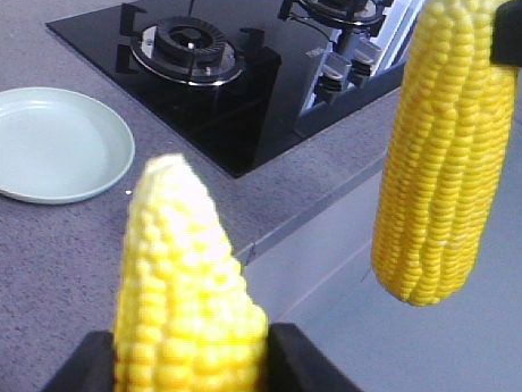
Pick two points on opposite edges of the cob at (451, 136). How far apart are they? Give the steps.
True size ≈ 4.2 cm
Endpoints: (395, 125), (505, 148)
Apparent size = √((505 - 395)² + (148 - 125)²) = 112 px
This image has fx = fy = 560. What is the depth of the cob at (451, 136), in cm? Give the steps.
Depth = focal length · true size / apparent size = 560 · 4.2 / 112 = 21.0 cm
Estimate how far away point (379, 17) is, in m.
1.064
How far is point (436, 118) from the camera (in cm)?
20.8
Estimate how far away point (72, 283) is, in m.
0.543
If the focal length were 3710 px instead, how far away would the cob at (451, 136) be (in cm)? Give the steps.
Depth = focal length · true size / apparent size = 3710 · 4.2 / 112 = 139.1 cm
